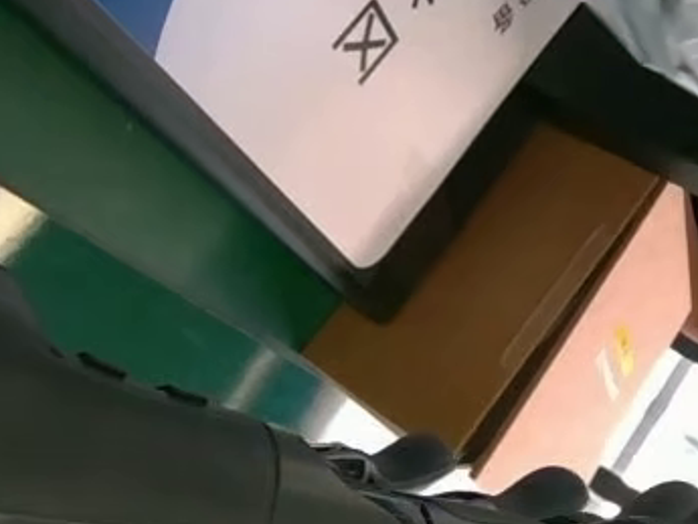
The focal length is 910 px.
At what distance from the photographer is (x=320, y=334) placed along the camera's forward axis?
481 millimetres

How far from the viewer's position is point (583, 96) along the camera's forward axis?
0.443 metres

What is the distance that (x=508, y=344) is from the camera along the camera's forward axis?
1.466ft

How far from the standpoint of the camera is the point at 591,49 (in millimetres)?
447

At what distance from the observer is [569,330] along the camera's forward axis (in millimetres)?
450

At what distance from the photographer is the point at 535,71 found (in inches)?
18.01

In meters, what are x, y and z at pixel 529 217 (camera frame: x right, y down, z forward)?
(0.095, -0.023, 0.468)

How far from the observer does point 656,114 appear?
1.394 ft

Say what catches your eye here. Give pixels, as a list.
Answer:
- platform [304, 1]

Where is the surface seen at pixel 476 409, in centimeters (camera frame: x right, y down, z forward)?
(6.3, 7.2, 44.1)

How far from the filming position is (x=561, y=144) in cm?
47.6
